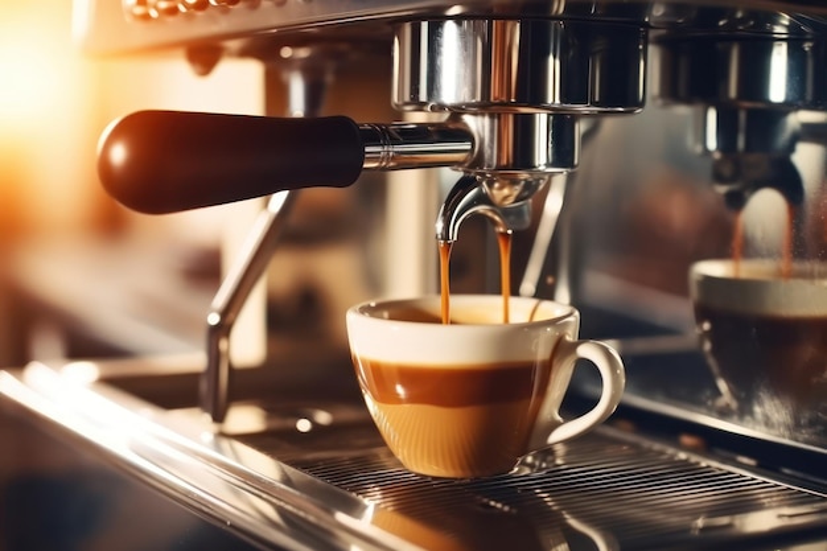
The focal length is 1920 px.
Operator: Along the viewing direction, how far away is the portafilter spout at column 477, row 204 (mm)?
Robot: ~623 mm
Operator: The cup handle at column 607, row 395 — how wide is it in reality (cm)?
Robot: ~2.2 cm
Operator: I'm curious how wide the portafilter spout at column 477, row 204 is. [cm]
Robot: ~2.9 cm
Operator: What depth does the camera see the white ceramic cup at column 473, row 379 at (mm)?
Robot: ~591 mm
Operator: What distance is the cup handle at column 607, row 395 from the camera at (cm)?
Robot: ~60.1 cm
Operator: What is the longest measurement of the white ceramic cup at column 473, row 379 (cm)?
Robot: ~8.4 cm
